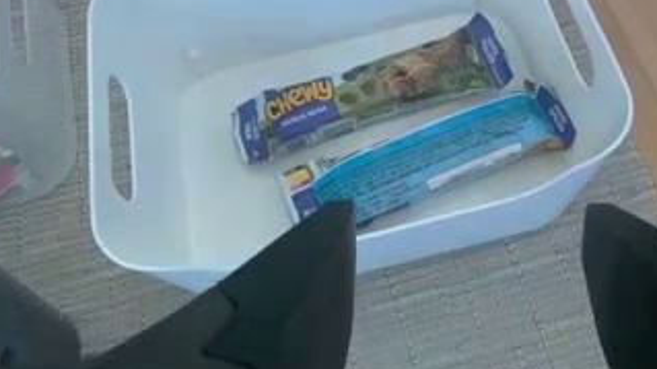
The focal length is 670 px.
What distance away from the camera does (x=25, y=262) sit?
1.083ft

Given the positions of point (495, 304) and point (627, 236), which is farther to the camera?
point (495, 304)

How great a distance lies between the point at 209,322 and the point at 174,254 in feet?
0.777

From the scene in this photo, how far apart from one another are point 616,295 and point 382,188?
20.4cm

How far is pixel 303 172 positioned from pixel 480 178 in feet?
0.265

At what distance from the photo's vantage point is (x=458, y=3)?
33.3 cm

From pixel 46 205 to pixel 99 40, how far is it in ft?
0.328

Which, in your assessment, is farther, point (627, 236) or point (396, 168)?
point (396, 168)

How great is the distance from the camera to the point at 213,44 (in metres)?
0.338

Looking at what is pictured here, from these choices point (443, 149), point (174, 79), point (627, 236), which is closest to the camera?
point (627, 236)

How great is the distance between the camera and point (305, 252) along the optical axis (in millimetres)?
90

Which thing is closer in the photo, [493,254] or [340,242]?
[340,242]

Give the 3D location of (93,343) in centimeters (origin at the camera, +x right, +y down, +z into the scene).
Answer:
(-10.1, 6.9, 30.9)

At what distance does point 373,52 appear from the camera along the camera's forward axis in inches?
13.45

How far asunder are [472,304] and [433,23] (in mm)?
146

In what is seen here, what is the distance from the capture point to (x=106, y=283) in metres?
0.319

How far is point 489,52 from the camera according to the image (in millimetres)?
311

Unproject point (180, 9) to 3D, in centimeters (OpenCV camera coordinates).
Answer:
(-6.8, -8.2, 31.3)

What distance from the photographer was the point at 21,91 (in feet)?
0.984

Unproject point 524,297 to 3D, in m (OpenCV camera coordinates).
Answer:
(0.085, 0.049, 0.283)

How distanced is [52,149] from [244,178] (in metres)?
0.090

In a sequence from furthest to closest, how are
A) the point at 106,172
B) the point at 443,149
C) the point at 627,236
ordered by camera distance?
the point at 443,149 > the point at 106,172 > the point at 627,236

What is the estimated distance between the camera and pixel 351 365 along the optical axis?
0.935ft
